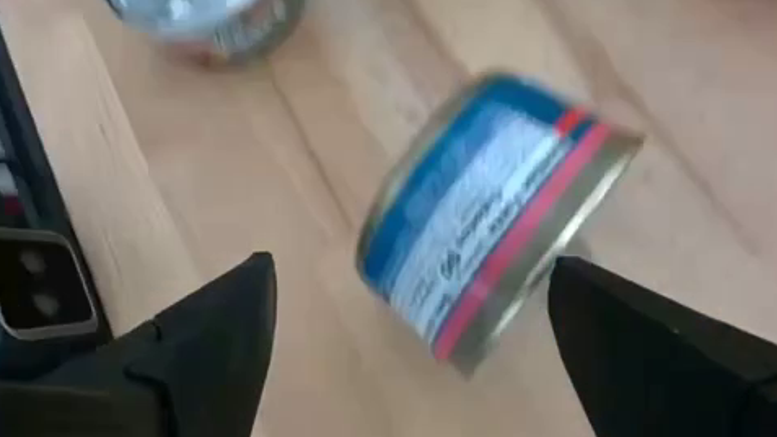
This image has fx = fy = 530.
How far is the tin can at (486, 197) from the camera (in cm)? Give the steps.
Physical size ≈ 6.6 cm
Edges: (400, 315), (560, 99)
Apparent size = √((560 − 400)² + (315 − 99)²) = 269 px
Distance = focal length × physical size ÷ apparent size = 530 × 6.6 ÷ 269 = 13.0 cm
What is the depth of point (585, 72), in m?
0.203
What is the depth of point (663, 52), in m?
0.199
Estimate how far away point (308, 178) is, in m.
0.217
